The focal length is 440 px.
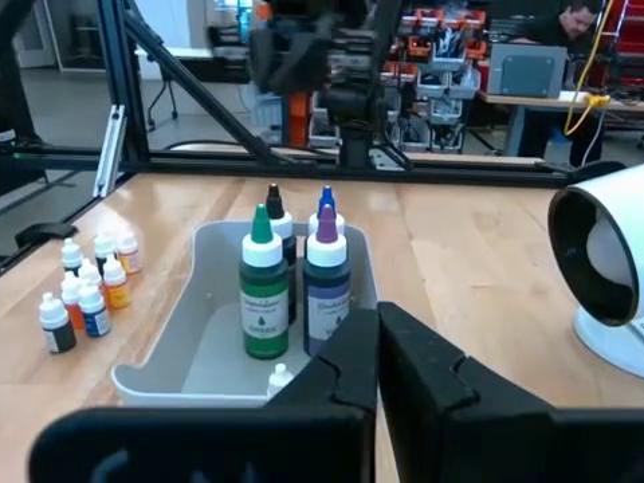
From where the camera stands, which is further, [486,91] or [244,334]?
[486,91]

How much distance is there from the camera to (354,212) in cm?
59.6

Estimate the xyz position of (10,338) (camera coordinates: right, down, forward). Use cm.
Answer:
(-25.1, 7.8, 35.1)

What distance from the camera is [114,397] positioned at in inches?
11.79

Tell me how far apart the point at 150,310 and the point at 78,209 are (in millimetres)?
278

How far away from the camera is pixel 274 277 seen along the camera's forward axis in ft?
0.976

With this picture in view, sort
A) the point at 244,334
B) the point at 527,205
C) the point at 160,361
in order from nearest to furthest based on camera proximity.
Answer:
the point at 160,361
the point at 244,334
the point at 527,205

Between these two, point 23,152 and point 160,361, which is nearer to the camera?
point 160,361

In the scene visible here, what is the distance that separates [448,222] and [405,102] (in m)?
1.845

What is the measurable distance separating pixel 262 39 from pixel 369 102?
256mm

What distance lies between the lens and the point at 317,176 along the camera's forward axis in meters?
0.712

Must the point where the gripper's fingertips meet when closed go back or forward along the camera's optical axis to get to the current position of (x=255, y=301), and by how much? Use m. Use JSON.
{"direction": "forward", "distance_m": 0.196}

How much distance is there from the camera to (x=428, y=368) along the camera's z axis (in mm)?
69

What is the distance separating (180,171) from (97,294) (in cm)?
41.0

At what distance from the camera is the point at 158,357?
0.877ft

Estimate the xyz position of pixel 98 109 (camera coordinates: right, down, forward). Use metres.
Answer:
(-1.922, -1.137, 3.758)

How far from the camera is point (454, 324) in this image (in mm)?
383

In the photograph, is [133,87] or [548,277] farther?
[133,87]

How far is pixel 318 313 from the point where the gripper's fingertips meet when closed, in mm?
208

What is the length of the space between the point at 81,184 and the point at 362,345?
11.217 feet

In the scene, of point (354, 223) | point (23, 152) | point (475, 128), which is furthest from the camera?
point (475, 128)

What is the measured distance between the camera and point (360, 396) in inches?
2.38

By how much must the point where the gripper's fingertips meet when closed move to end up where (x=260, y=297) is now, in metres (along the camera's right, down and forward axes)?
(-0.056, 0.020, 0.193)

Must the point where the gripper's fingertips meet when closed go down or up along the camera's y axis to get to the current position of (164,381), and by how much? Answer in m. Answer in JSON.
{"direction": "down", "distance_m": 0.069}

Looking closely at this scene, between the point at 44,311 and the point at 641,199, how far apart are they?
0.426 meters

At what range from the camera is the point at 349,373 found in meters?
0.068

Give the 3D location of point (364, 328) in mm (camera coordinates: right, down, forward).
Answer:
(9, 18, 88)
